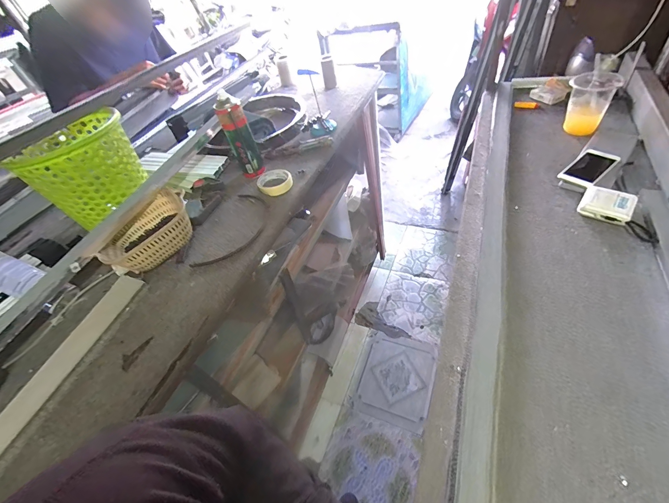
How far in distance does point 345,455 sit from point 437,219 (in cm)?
151.5

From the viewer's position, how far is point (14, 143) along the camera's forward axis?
61.7cm

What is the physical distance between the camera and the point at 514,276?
635 mm

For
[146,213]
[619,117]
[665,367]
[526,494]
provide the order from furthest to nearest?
[619,117], [146,213], [665,367], [526,494]

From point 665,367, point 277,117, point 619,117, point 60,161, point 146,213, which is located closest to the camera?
point 665,367

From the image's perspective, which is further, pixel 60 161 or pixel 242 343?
pixel 242 343

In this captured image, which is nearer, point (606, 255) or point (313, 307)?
point (606, 255)

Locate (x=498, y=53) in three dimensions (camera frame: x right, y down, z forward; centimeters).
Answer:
(68.9, -83.3, 129.5)

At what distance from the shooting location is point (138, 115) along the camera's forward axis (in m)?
1.119

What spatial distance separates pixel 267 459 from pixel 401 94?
103.79 inches

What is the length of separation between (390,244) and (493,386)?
1.527 metres

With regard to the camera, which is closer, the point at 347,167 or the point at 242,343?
the point at 242,343

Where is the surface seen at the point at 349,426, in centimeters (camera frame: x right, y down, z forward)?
(6.4, 75.7, 133.7)

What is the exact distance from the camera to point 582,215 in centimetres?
68.5

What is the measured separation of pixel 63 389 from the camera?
1.649 feet

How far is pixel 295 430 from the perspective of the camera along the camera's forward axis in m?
1.195

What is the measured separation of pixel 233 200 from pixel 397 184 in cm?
187.0

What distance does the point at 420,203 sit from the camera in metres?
2.249

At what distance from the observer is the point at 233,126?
788mm

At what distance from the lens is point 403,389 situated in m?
1.403

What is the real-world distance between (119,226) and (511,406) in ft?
2.575

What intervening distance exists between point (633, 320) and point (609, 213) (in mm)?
243

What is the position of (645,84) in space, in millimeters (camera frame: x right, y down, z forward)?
(880, -471, 870)
